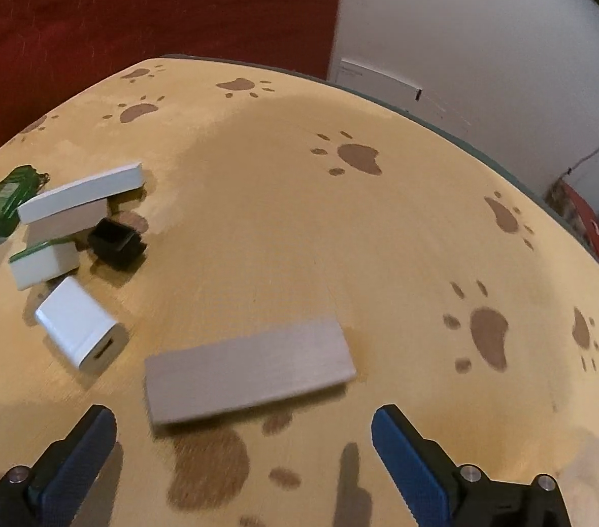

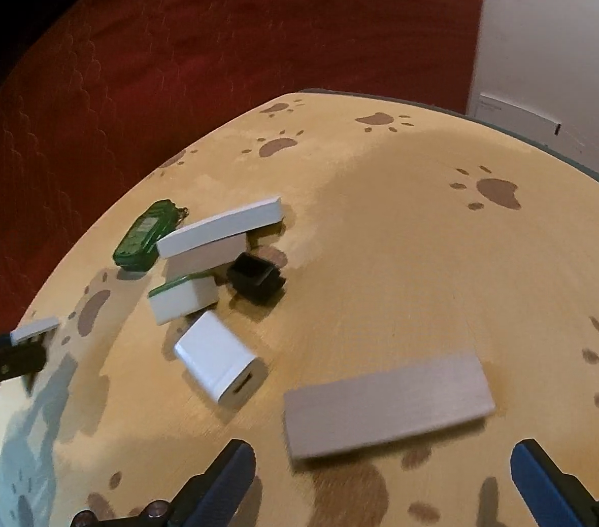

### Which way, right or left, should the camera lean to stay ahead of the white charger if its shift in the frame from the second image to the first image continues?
left

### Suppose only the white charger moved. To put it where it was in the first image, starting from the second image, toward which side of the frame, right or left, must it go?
left

